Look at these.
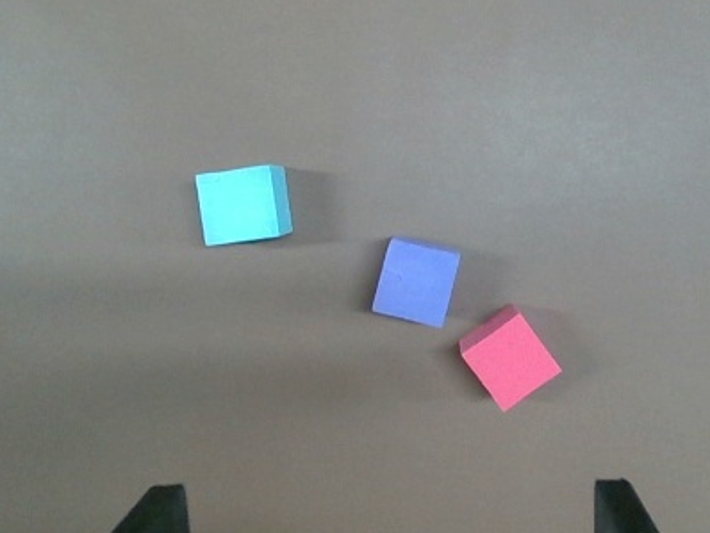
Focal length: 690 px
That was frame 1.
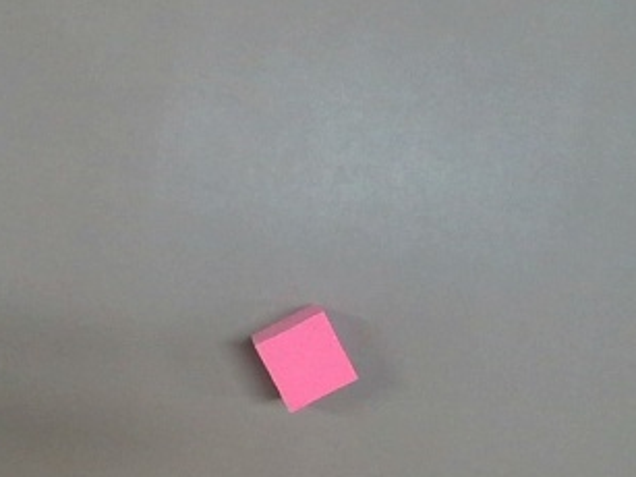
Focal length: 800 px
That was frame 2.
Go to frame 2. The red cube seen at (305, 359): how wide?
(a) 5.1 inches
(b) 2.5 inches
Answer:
b
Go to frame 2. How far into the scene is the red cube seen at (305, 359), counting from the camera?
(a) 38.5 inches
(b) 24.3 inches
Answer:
b
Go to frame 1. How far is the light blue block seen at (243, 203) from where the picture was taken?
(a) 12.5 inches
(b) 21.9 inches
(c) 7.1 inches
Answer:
b
